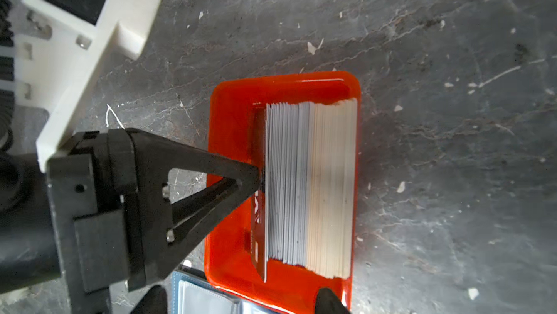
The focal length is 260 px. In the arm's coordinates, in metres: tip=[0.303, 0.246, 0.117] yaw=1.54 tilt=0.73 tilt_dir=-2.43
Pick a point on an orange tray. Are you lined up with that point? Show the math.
Orange tray: pixel (240, 97)
Where the gripper would land if lowered straight down: (293, 250)
Gap right in the image ~ -0.043 m
Gap up in the image ~ 0.089 m
Image right, in the arm's axes = (cos(yaw), sin(yaw)) = (cos(1.54), sin(1.54)) = (0.031, 1.000)
Image up, in the arm's axes = (-sin(yaw), cos(yaw)) = (-1.000, 0.031)
Move = gap right * image right + gap up * image up = -0.043 * (0.031, 1.000) + 0.089 * (-1.000, 0.031) = (-0.090, -0.040) m
Goal = tip + move = (0.303, 0.246) + (-0.090, -0.040) = (0.213, 0.206) m
Distance to move = sqrt((-0.090)**2 + (-0.040)**2) = 0.098 m
Lined up (within 0.02 m)? 0.098 >= 0.02, so no
